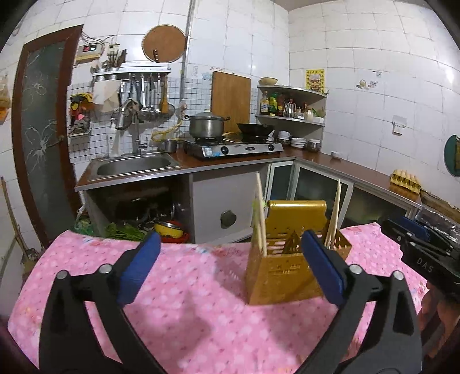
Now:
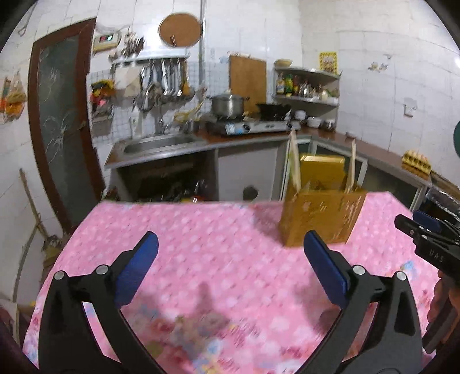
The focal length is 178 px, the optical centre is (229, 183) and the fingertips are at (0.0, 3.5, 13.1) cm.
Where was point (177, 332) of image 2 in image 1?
out of view
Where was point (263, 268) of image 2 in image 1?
[220, 330]
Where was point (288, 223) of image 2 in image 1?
[254, 277]
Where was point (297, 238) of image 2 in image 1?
[262, 298]
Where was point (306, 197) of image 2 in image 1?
[272, 259]
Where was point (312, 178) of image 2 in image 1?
[286, 228]
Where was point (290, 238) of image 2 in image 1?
[254, 295]
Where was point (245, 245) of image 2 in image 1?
[203, 300]
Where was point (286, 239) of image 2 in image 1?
[249, 297]
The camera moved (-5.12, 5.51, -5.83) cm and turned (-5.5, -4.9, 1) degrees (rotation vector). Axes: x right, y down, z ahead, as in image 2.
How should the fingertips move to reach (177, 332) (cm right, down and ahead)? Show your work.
In image 1: out of view, so can't triangulate
Depth by eye ≈ 17.1 cm
Right of the camera ≈ -7.2 cm
Down from the camera ≈ 20.4 cm
Offset = (right, down, depth) − fingertips = (-7.2, 20.4, 17.1) − (0.0, 3.5, 13.1) = (-7.2, 16.9, 4.0) cm
Between the fingers? no
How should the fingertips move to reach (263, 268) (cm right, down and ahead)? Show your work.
In image 1: (220, 330)
Lens distortion: too large to triangulate
Depth by eye ≈ 28.2 cm
Right of the camera ≈ 5.9 cm
Down from the camera ≈ 14.8 cm
Offset = (right, down, depth) − fingertips = (5.9, 14.8, 28.2) − (0.0, 3.5, 13.1) = (5.9, 11.3, 15.1) cm
Between the fingers? no
